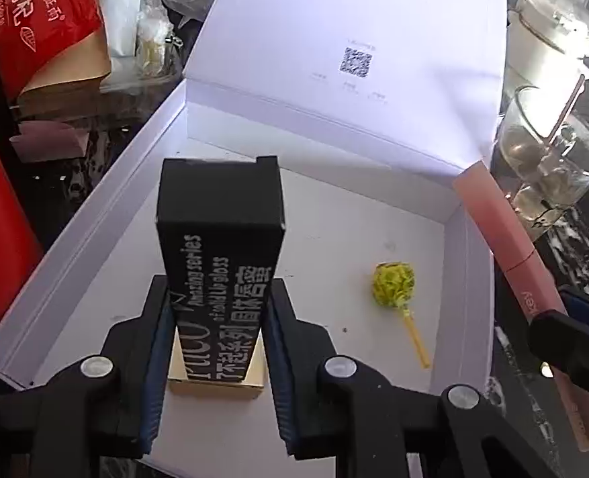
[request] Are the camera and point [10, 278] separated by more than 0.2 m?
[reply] No
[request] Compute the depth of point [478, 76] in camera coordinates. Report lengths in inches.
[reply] Its depth is about 10.3 in.
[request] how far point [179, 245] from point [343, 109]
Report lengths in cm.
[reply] Roughly 19.6 cm.
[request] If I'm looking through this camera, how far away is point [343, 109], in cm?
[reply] It's about 25.8 cm away.
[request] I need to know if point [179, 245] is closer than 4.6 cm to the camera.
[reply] No
